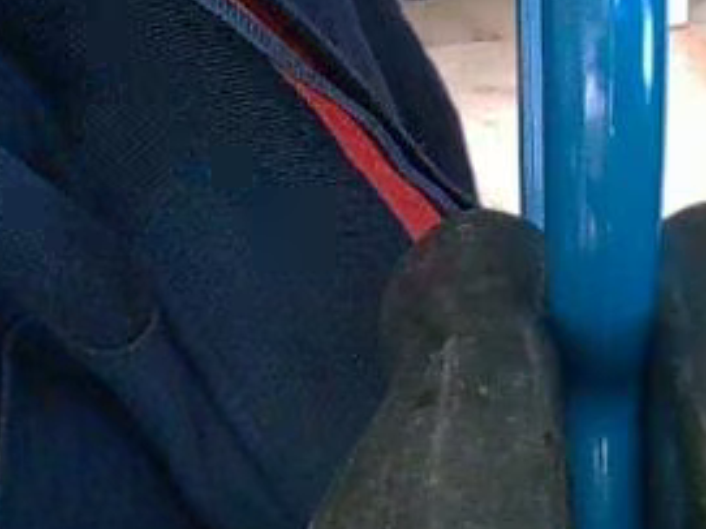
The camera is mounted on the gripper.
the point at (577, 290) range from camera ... 7.6 cm
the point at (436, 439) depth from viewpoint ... 6.5 cm
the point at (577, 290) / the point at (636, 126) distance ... 1.3 cm
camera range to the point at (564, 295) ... 7.7 cm
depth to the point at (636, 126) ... 7.4 cm
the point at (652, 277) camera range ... 7.7 cm
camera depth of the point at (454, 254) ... 8.5 cm
